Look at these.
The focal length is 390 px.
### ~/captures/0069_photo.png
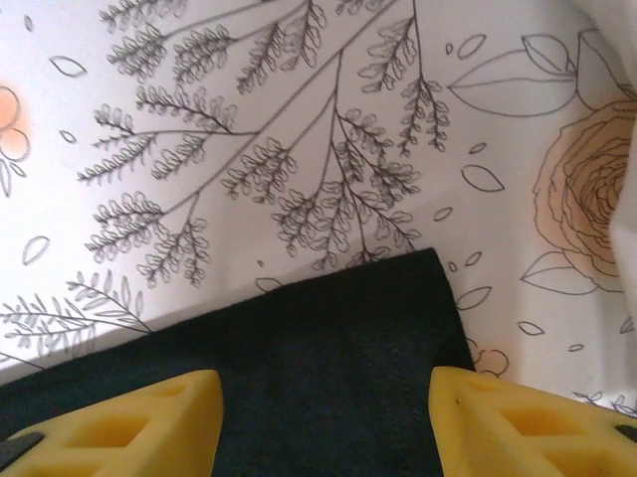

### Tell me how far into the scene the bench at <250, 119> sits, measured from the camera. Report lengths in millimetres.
~93 millimetres

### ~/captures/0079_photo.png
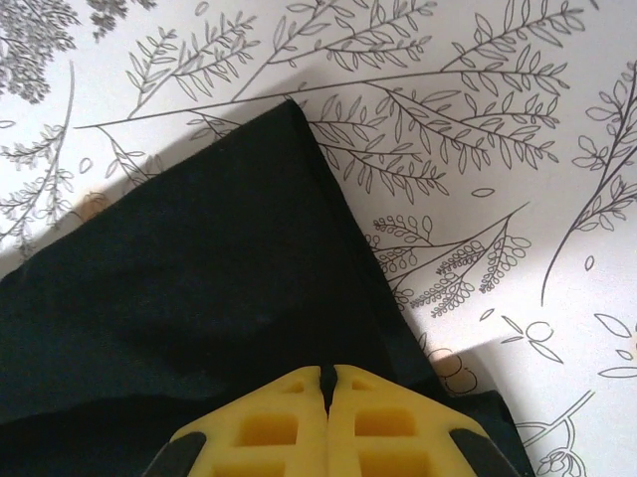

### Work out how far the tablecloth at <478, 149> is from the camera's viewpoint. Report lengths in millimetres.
~104 millimetres

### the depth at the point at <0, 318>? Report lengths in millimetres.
~150 millimetres

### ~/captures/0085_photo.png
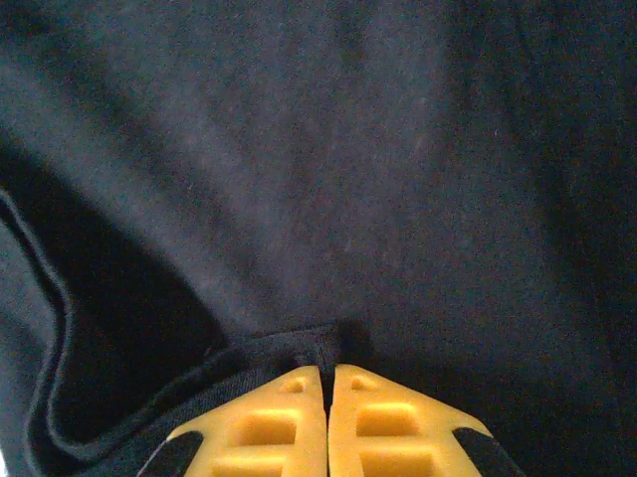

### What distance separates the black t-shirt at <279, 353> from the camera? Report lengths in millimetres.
~97 millimetres

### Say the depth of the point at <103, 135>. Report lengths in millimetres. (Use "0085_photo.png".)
~104 millimetres

